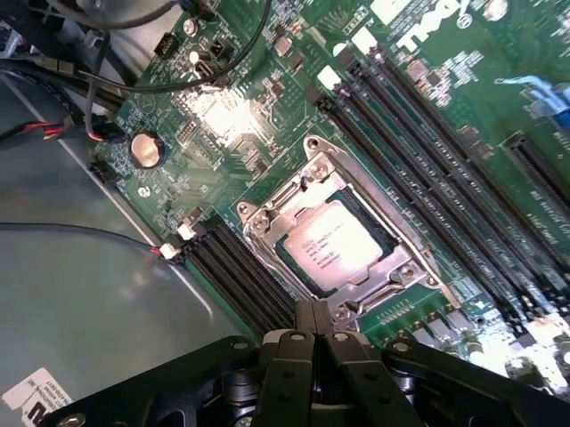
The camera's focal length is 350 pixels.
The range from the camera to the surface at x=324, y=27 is 0.163 m.
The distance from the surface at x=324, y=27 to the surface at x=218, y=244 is 0.131 m.
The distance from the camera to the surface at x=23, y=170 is 0.195 m.
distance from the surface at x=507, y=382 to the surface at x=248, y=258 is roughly 0.149 m
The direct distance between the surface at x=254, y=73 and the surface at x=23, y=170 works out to 0.140 m.
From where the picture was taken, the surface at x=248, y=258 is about 0.212 m away.
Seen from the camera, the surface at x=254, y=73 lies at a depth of 0.180 m.
